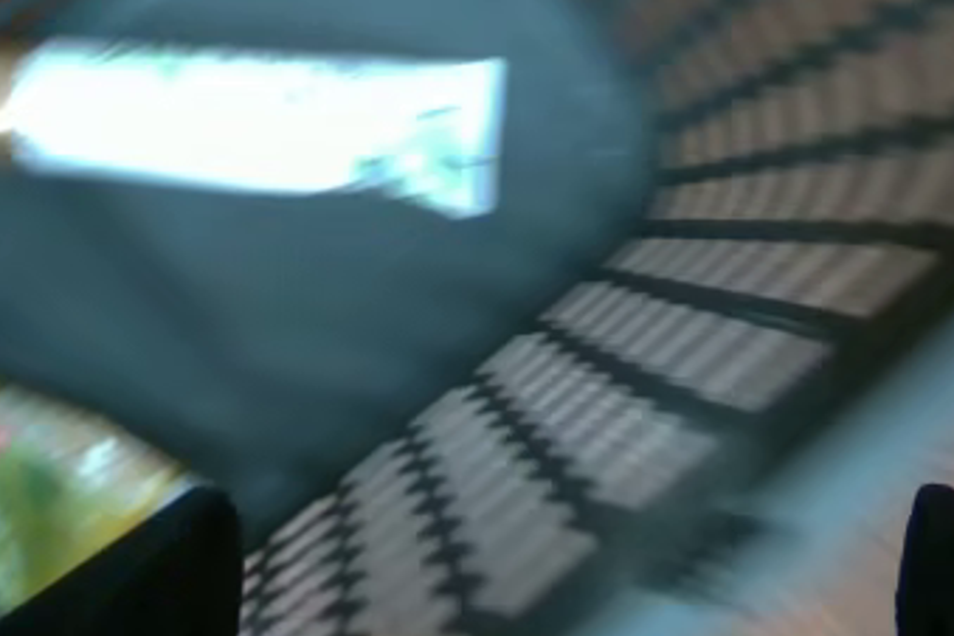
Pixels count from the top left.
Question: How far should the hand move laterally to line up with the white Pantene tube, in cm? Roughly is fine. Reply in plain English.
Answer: 12 cm to the left, more or less.

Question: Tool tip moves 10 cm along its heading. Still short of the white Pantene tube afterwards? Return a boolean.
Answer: True

